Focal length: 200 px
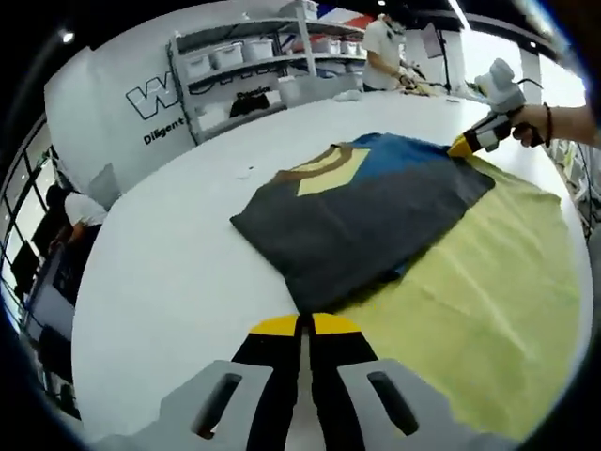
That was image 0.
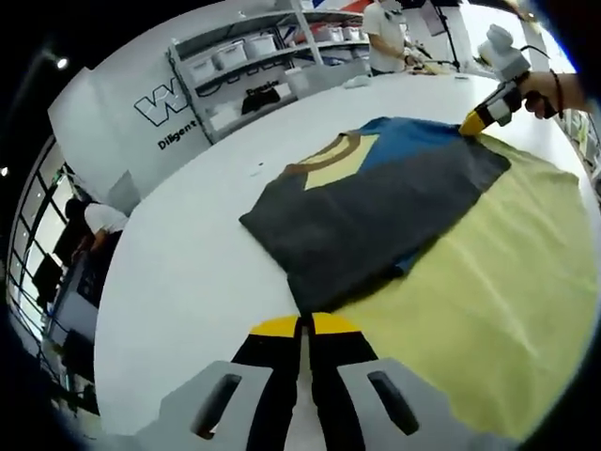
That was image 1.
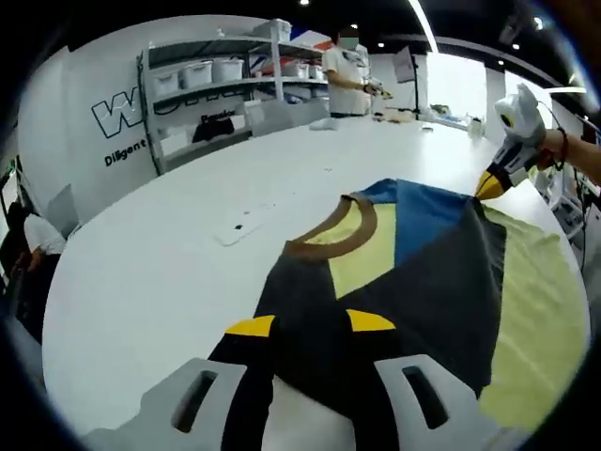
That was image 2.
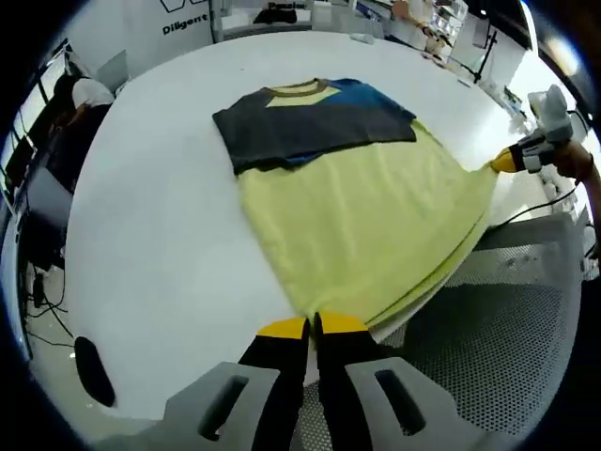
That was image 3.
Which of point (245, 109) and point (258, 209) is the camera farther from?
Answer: point (245, 109)
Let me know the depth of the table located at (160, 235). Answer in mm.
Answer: 187
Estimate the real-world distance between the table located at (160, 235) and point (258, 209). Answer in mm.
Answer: 124
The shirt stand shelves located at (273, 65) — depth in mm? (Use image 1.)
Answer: 2137
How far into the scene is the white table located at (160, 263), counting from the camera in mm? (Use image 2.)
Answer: 204
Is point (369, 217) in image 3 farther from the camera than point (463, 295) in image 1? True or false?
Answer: True
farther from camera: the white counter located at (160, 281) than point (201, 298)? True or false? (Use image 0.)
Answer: True
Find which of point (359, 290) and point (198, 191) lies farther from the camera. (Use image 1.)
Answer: point (198, 191)
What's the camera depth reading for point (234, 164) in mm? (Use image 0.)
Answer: 388
